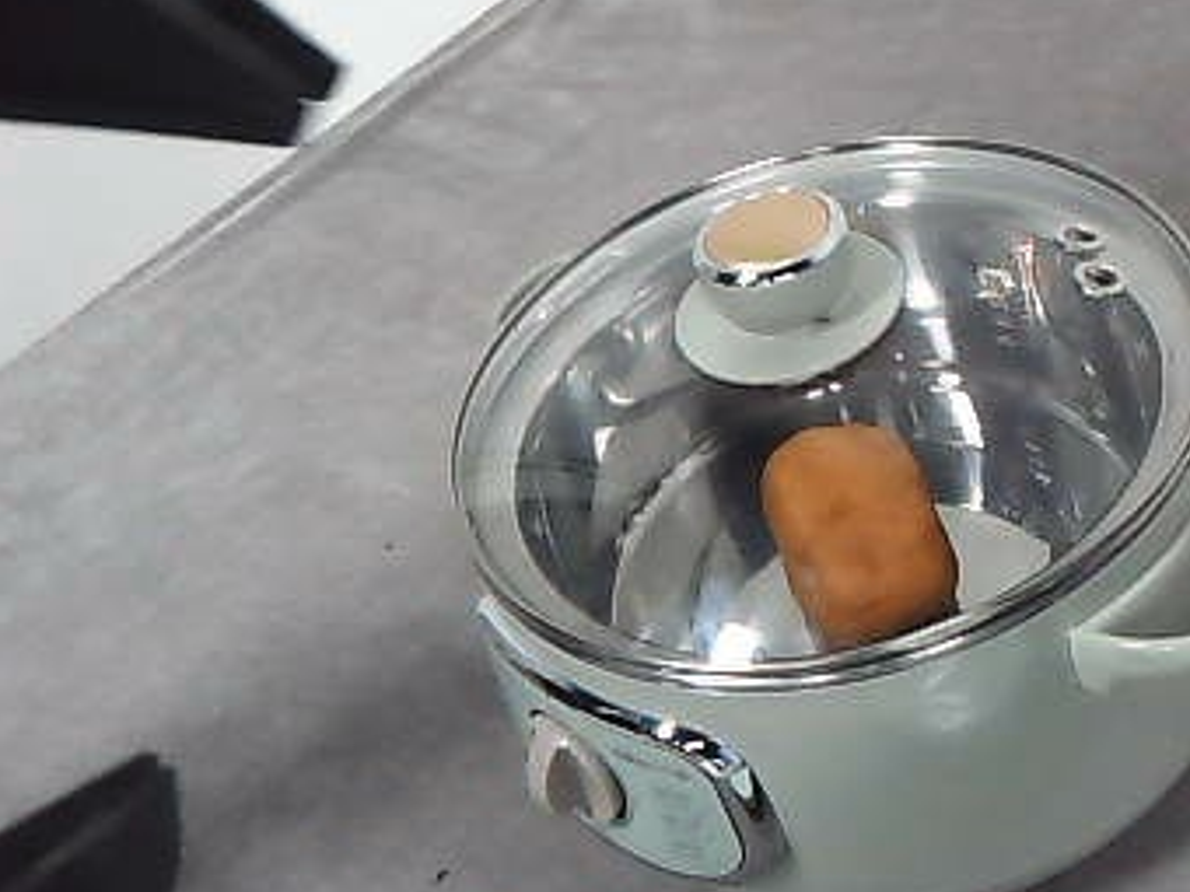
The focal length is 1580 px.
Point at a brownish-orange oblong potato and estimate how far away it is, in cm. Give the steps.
Location: (848, 505)
Opposite edges: (787, 555), (932, 504)
Apparent size = sqrt((932 - 787)^2 + (555 - 504)^2) = 154 px
Physical size: about 4.9 cm
Depth = focal length * physical size / apparent size = 1580 * 4.9 / 154 = 50.3 cm
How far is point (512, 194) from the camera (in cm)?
88.6
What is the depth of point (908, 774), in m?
0.427
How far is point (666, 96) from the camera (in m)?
0.922
